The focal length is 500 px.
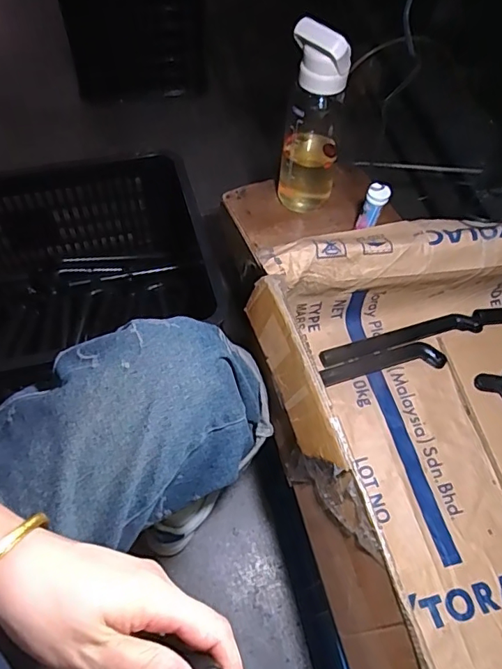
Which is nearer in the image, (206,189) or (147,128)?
(206,189)

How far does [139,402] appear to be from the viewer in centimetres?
42.0

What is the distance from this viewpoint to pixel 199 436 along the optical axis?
18.24 inches

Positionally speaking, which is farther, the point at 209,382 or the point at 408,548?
the point at 408,548

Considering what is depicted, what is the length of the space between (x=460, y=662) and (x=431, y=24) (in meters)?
1.297

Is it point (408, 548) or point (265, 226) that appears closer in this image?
point (408, 548)

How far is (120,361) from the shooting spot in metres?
0.432

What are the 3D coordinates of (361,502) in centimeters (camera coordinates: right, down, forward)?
(11.0, 16.7, 49.8)

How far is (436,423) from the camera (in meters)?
0.683

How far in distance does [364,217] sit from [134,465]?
0.526 meters

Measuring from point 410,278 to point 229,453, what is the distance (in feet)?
1.182

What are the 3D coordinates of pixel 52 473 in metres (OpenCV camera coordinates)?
(-0.164, 0.115, 0.414)

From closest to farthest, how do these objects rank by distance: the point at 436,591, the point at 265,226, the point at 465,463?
the point at 436,591 → the point at 465,463 → the point at 265,226

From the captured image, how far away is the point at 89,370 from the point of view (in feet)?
1.431

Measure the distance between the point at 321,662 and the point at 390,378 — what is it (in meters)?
0.421

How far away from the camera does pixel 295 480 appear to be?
61.9 cm

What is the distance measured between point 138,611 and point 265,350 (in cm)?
39.1

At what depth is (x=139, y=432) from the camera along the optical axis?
42.1cm

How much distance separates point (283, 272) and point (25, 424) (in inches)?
13.47

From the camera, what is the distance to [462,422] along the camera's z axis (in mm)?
683

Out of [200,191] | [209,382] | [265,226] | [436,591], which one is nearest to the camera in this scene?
[209,382]

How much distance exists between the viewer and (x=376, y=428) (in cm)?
67.1

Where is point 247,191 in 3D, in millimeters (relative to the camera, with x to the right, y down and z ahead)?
(-5, -246, 867)
